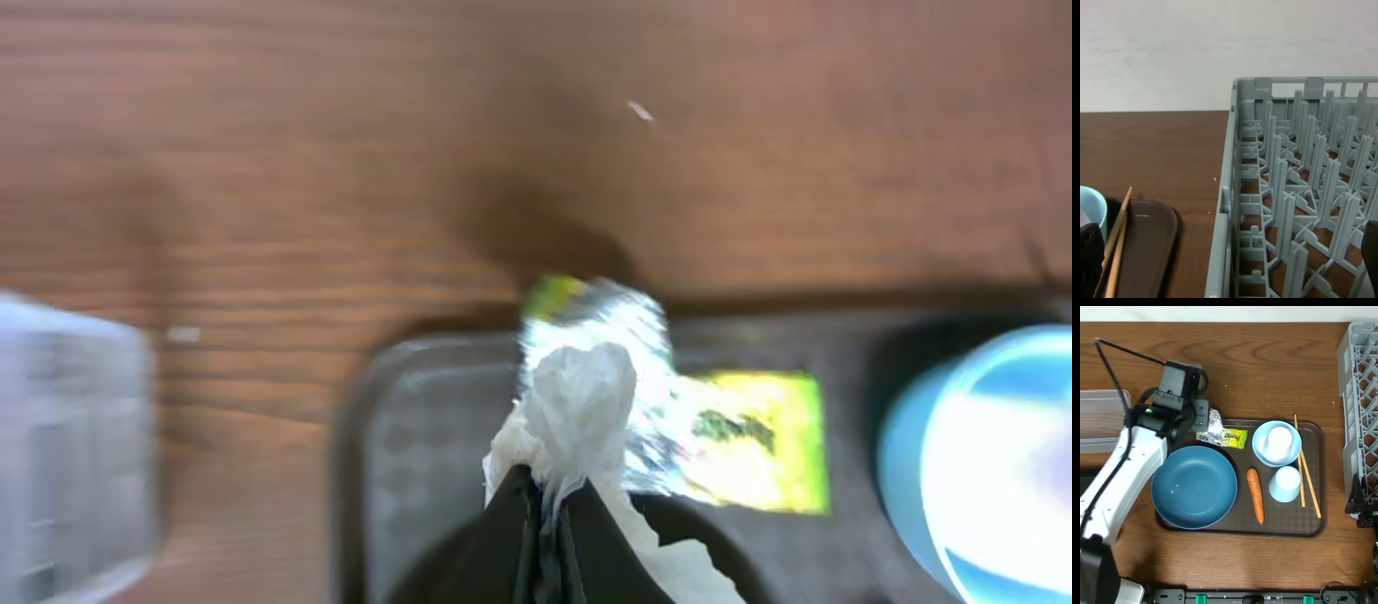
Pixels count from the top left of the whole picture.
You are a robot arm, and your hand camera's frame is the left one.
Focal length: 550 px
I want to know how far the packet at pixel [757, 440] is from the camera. Close to 0.230 metres.
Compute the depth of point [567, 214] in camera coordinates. It's 0.260 metres away.
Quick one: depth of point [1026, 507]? That's 0.239 metres.
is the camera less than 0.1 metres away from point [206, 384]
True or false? false
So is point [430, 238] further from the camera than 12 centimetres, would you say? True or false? true
